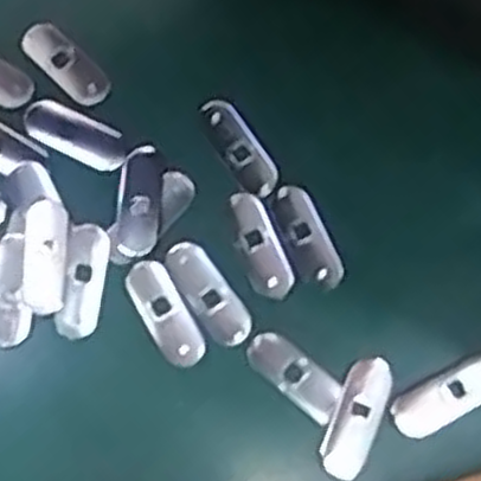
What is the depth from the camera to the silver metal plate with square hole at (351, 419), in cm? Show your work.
Opposite edges: (379, 356), (334, 477)
Real size across the view ≈ 5.5 cm
Size in the image = √((379 − 334)² + (477 − 356)²) = 129 px
Focal length ≈ 890 px
Depth = focal length × real size ÷ size in the image = 890 × 5.5 ÷ 129 = 37.9 cm
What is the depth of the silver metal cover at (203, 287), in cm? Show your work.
Opposite edges: (172, 246), (243, 342)
Real size across the view ≈ 5.2 cm
Size in the image = √((243 − 172)² + (342 − 246)²) = 119 px
Depth = focal length × real size ÷ size in the image = 890 × 5.2 ÷ 119 = 38.9 cm
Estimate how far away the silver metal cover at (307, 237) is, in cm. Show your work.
Opposite edges: (282, 186), (332, 289)
Real size across the view ≈ 5.2 cm
Size in the image = √((332 − 282)² + (289 − 186)²) = 114 px
Depth = focal length × real size ÷ size in the image = 890 × 5.2 ÷ 114 = 40.6 cm
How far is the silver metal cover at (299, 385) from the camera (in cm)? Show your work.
Opposite edges: (251, 339), (334, 408)
Real size across the view ≈ 4.6 cm
Size in the image = √((334 − 251)² + (408 − 339)²) = 108 px
Depth = focal length × real size ÷ size in the image = 890 × 4.6 ÷ 108 = 37.9 cm
